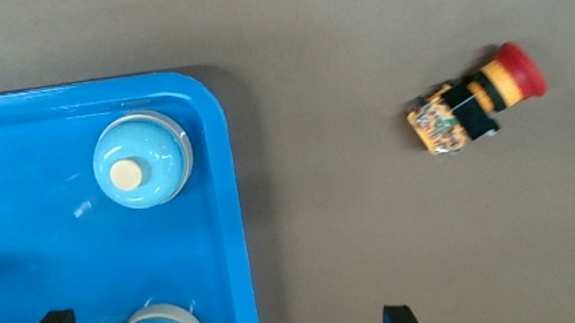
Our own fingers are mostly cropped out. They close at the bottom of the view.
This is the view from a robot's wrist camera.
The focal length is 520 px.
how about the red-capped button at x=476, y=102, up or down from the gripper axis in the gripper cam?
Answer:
up
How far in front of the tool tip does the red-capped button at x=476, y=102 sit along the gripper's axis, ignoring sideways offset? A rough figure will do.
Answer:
149 mm
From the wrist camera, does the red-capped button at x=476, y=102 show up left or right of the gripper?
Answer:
right
